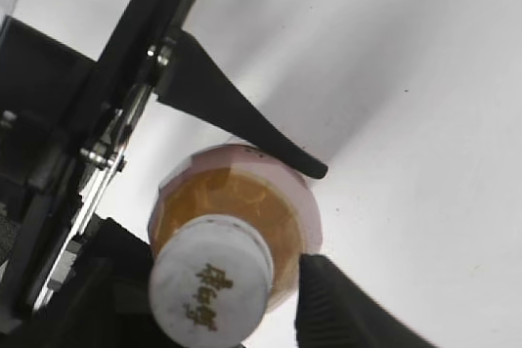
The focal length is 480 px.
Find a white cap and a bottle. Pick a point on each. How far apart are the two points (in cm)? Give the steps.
White cap: pixel (212, 273), depth ≈ 11.4 cm
Bottle: pixel (234, 222), depth ≈ 12.6 cm
Offset across the image ≈ 1.3 cm
Depth offset = 12.6 − 11.4 = 1.2 cm
Straight-line distance = √(offset across the image² + depth offset²) = √(1.3² + 1.2²) = 1.8 cm
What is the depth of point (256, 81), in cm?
32.2
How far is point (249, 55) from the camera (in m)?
0.32
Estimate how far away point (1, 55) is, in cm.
15.0
